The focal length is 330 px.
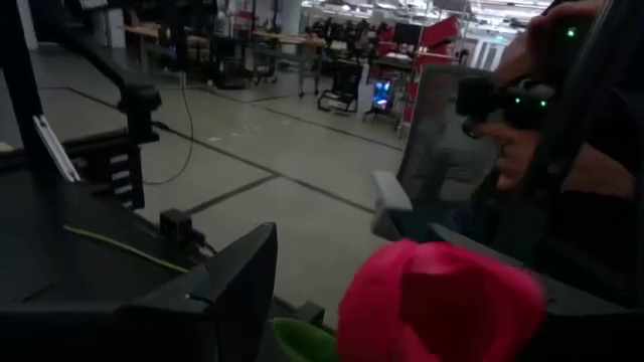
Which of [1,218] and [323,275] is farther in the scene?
[323,275]

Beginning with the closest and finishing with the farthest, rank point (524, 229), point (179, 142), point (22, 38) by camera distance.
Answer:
point (524, 229) < point (22, 38) < point (179, 142)

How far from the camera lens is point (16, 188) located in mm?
606

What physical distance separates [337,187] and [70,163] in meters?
2.173

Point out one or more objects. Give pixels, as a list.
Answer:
- red bloom (438, 302)

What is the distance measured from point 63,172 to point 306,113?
4288 mm

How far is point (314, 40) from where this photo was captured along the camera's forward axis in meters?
4.975

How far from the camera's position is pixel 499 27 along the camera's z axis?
12.773 feet

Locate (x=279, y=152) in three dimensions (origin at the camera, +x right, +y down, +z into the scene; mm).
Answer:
(-455, -321, 3307)

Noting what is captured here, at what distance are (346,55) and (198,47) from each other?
8.002 ft

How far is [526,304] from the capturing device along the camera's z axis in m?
0.060

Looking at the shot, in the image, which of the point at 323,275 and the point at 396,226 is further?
the point at 323,275

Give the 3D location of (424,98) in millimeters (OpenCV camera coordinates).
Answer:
(379, -326, 1231)

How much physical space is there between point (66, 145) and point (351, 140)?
3.403m

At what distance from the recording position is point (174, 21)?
0.709 meters

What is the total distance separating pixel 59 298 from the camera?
1.343ft

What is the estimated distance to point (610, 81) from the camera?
0.659ft

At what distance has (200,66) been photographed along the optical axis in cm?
533.6
